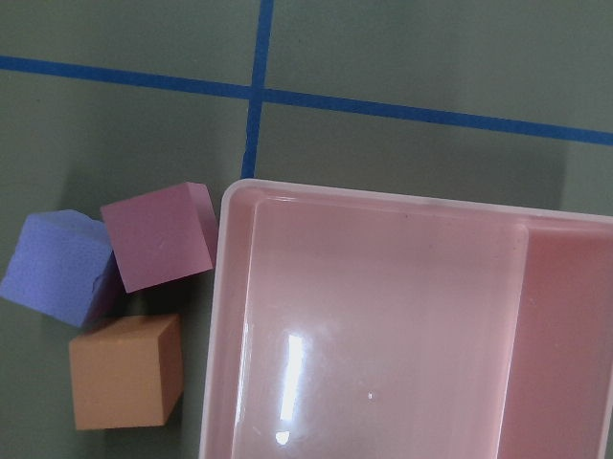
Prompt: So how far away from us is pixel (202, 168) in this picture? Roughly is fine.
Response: 0.35 m

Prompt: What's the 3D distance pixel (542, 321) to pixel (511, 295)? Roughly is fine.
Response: 0.03 m

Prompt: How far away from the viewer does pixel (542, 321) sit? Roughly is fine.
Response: 0.34 m

